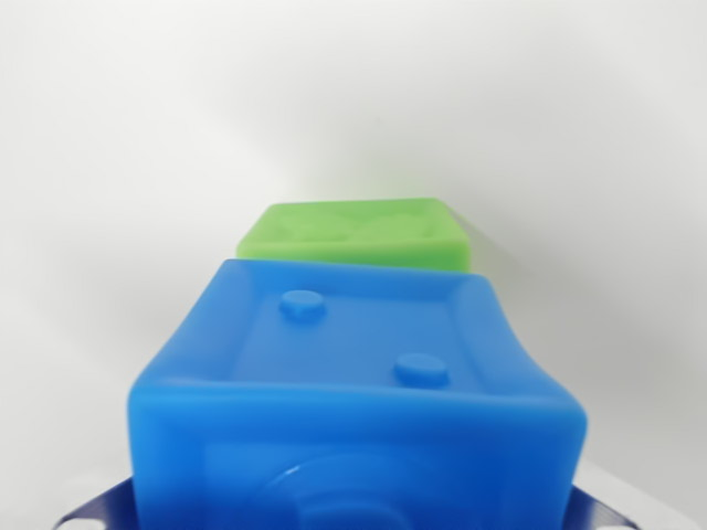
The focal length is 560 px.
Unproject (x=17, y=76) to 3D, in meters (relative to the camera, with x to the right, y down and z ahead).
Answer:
(-0.103, -0.057, 0.167)

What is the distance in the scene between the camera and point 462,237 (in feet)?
0.431

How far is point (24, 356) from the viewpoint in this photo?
0.191m

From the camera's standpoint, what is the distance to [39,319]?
18.8cm

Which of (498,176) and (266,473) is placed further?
(498,176)

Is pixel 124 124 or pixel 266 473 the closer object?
pixel 266 473

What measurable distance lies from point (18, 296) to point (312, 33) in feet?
0.418

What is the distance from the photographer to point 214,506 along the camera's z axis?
0.243ft

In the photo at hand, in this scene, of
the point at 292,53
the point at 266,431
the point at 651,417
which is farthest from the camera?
the point at 651,417

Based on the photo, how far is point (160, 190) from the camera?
176mm

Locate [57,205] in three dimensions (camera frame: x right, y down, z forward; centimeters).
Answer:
(-9.6, -1.9, 17.7)

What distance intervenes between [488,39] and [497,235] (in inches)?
2.32

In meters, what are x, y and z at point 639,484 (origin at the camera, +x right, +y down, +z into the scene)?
(0.101, 0.079, 0.205)

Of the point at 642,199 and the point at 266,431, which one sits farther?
the point at 642,199

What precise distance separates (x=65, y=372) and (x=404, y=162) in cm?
13.5

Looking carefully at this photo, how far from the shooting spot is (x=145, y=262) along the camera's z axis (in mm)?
182

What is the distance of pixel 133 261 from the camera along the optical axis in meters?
0.182

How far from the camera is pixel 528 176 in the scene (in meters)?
0.175

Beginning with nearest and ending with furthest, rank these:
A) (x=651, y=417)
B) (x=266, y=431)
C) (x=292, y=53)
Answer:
(x=266, y=431)
(x=292, y=53)
(x=651, y=417)

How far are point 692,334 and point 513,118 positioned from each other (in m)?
0.095

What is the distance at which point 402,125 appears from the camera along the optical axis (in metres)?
0.170

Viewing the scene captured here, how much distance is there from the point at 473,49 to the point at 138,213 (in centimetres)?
11.4

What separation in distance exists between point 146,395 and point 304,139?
0.118m
